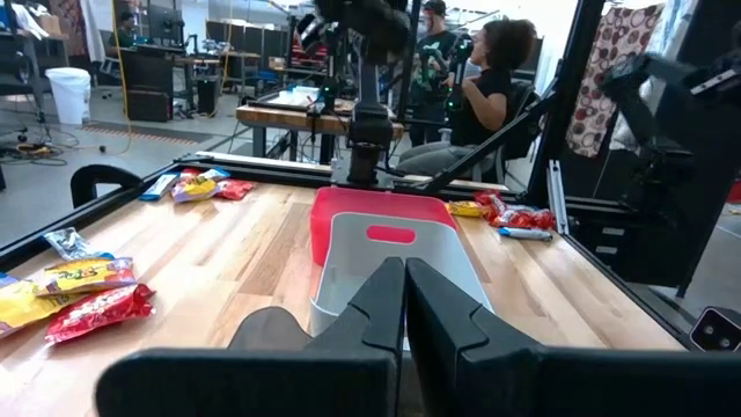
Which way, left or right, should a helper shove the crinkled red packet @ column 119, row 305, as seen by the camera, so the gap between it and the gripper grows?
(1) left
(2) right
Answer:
(1)
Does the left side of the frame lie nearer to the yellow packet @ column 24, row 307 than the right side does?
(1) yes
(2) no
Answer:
(1)
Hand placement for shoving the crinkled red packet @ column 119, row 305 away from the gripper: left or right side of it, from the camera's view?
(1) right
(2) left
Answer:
(1)
